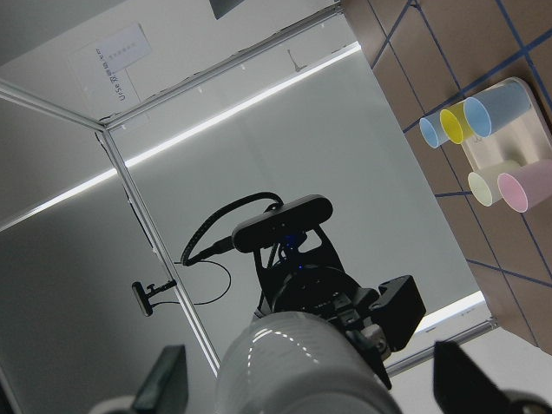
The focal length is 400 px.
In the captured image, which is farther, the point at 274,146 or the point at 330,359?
the point at 274,146

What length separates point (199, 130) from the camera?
263.5 centimetres

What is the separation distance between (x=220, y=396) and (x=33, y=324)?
302.8 cm

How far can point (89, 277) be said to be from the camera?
263.1cm

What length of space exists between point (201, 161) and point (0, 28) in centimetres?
161.7

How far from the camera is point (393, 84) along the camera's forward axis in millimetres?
1239

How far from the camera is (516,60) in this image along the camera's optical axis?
0.666 metres

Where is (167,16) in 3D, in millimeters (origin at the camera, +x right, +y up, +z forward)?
(-704, 1239, 2631)

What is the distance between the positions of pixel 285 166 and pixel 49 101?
1679mm

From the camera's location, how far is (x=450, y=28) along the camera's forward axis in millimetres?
803

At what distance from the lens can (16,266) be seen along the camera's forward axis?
2651 millimetres

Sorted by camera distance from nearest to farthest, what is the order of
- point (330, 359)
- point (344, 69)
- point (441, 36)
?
point (330, 359)
point (441, 36)
point (344, 69)

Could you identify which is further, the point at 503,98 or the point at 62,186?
the point at 62,186

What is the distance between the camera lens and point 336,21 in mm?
1425

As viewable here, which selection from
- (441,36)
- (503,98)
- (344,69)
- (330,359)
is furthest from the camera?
(344,69)

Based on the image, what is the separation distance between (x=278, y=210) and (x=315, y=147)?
91.18 inches

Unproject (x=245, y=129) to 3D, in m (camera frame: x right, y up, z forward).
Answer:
(-0.200, 0.501, 2.621)

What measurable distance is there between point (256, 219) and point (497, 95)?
544 mm

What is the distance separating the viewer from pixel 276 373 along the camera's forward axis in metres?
0.134

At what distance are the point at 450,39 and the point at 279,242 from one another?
711mm

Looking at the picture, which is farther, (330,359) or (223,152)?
(223,152)

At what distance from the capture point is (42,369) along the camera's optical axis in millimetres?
2647

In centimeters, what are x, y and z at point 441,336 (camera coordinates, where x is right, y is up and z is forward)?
(100.2, -78.4, 243.9)
